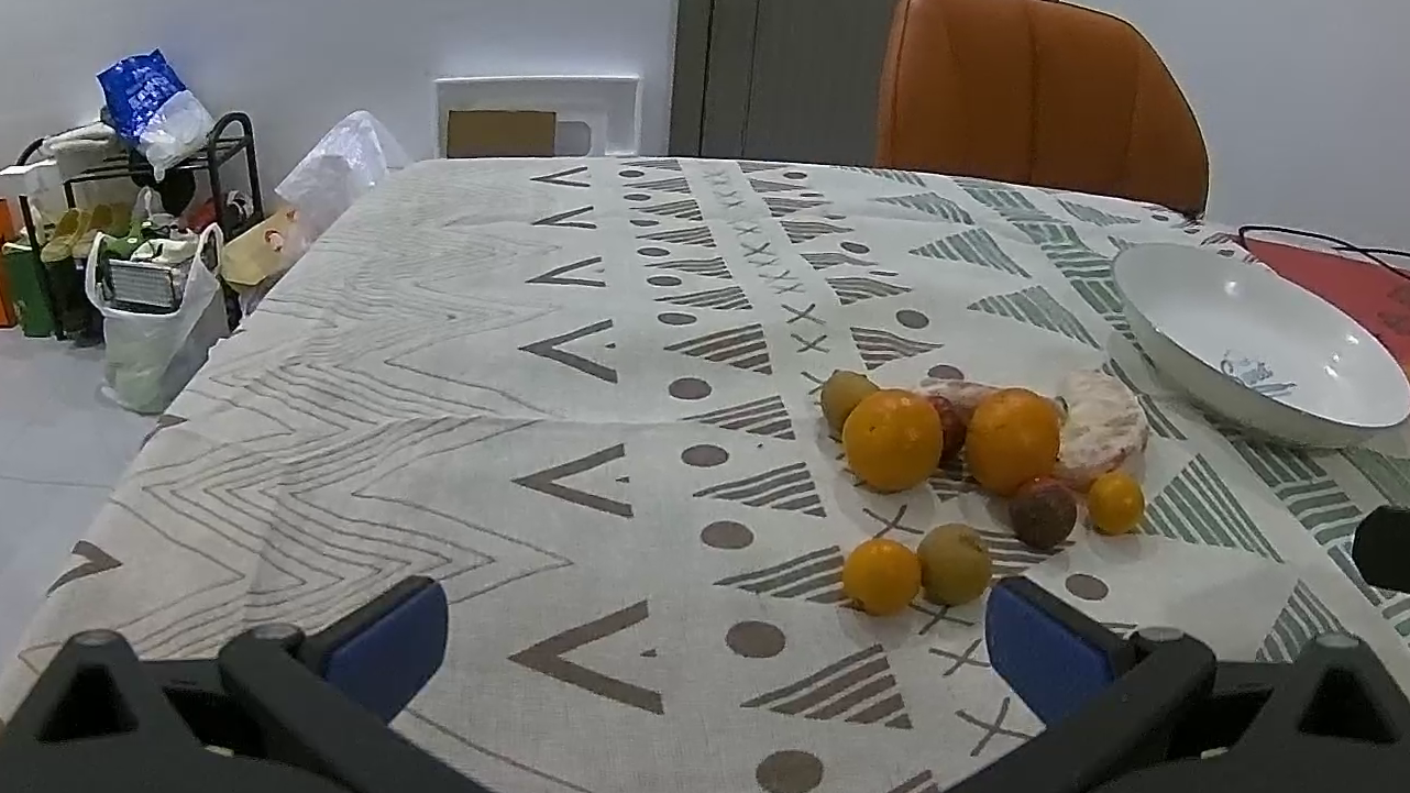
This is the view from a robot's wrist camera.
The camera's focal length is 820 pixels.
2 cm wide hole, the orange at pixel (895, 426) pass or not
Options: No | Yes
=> No
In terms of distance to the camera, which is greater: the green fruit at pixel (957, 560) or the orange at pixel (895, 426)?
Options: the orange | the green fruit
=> the orange
